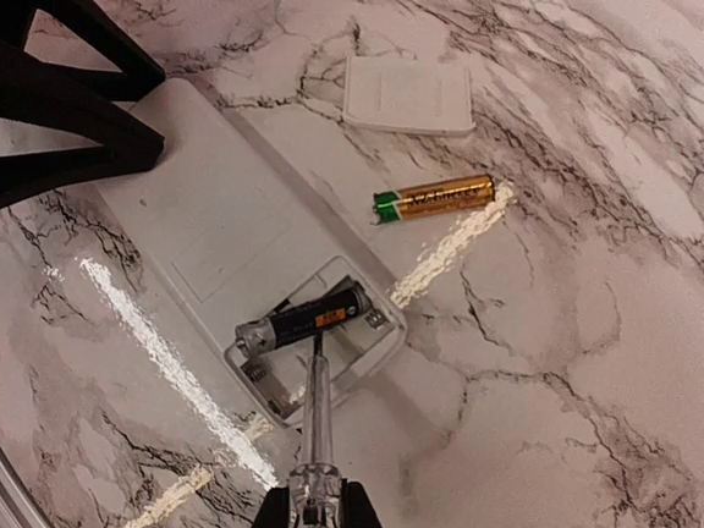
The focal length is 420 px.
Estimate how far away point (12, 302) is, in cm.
16.1
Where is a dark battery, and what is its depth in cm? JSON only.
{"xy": [279, 330], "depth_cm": 12.0}
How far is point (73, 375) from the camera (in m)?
0.153
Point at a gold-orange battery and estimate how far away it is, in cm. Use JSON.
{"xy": [468, 192], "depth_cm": 13.2}
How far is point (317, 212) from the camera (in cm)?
14.6
